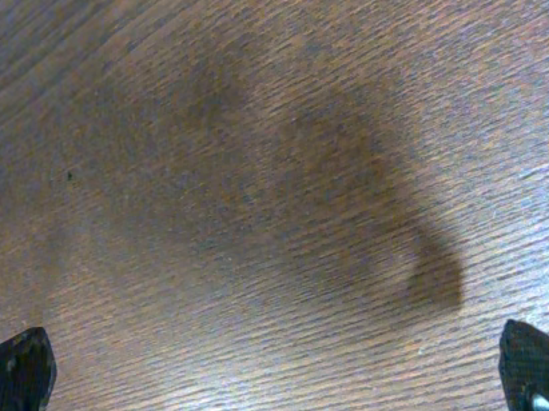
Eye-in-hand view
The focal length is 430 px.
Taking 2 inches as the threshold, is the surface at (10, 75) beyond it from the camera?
yes

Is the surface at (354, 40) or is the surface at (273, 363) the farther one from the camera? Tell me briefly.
The surface at (273, 363), by depth.

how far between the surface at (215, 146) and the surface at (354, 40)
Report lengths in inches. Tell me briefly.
Around 1.8 inches.

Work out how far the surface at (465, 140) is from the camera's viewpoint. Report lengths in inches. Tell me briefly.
Roughly 4.1 inches.

